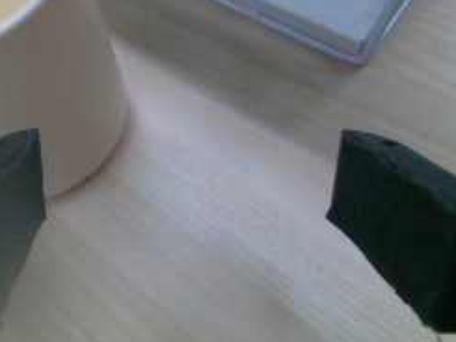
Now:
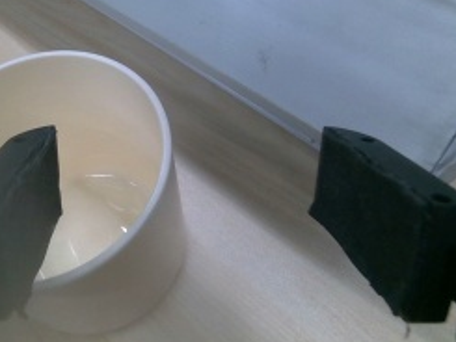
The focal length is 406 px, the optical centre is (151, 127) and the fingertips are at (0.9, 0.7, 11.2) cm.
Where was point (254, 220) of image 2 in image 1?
[199, 92]
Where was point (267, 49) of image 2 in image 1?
out of view
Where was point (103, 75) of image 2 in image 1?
out of view
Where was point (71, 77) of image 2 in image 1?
out of view
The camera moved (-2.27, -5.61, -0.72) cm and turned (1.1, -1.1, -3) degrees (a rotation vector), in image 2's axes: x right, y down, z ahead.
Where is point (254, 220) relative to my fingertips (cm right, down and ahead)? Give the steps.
Same point in image 1: (199, 92)
Lens distortion: small
Without the rotation = (199, 92) rotated by (-1.1, 1.1, 3) degrees = (208, 103)
Parallax in y = 103 - 220 = -117 px
Pixels from centre = 103 - 127 = -24 px
Depth = (focal length * move down - pixels from centre * move ahead) / parallax = (406 * (-5.61) - (-24) * (-0.72)) / (-117) = (-2277.66 - 17.28) / (-117) = -2294.94 / (-117) = 19.6 cm
Right of the camera = (x - centre x) * depth / focal length = (254 - 151) * 19.6 / 406 = 5.0 cm
Down from the camera = (y - centre y) * depth / focal length = (220 - 127) * 19.6 / 406 = 4.5 cm
Offset = (right, down, depth) - fingertips = (5.0, 4.5, 19.6) - (0.9, 0.7, 11.2) = (4.1, 3.8, 8.4) cm
Between the fingers? no
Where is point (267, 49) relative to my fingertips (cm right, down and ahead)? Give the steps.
Same point in image 1: out of view, so can't triangulate
Depth ~ 23.0 cm
Right of the camera = (x - centre x) * depth / focal length = (267 - 151) * 23.0 / 406 = 6.6 cm
Down from the camera = (y - centre y) * depth / focal length = (49 - 127) * 23.0 / 406 = -4.4 cm
Offset = (right, down, depth) - fingertips = (6.6, -4.4, 23.0) - (0.9, 0.7, 11.2) = (5.7, -5.1, 11.8) cm
Between the fingers? no
